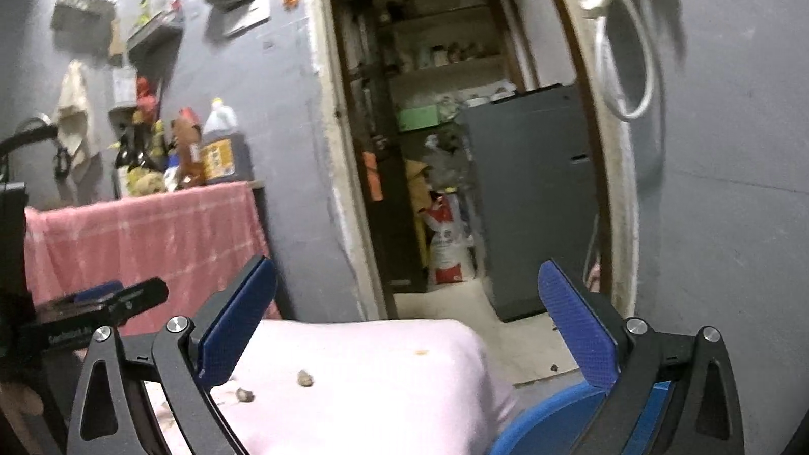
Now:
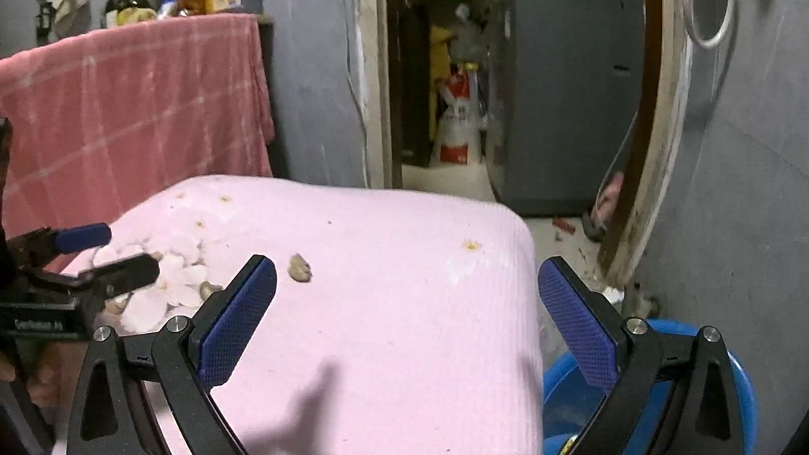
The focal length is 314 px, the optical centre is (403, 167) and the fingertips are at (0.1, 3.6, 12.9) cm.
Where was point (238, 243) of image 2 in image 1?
[257, 366]
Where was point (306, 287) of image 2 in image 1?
[309, 389]
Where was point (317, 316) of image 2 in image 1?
[318, 406]
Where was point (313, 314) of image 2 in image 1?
[314, 405]
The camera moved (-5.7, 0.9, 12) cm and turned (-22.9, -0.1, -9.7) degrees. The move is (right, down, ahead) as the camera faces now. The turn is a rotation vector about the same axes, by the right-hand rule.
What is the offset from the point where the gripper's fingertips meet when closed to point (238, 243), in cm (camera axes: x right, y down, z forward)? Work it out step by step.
Match in image 1: (257, 366)
Lens distortion: too large to triangulate
Depth by eye ~ 25.8 cm
Right of the camera ~ -15.4 cm
Down from the camera ~ 7.1 cm
Offset = (right, down, depth) - fingertips = (-15.4, 7.1, 25.8) - (0.1, 3.6, 12.9) = (-15.5, 3.5, 12.9) cm
If I closed now, would that point be between the fingertips? no
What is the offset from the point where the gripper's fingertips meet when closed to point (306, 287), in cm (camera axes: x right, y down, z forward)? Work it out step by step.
Match in image 1: (309, 389)
Lens distortion: too large to triangulate
Depth by eye ~ 20.9 cm
Right of the camera ~ -7.1 cm
Down from the camera ~ 8.7 cm
Offset = (right, down, depth) - fingertips = (-7.1, 8.7, 20.9) - (0.1, 3.6, 12.9) = (-7.2, 5.1, 8.0) cm
If I closed now, would that point be between the fingertips? no
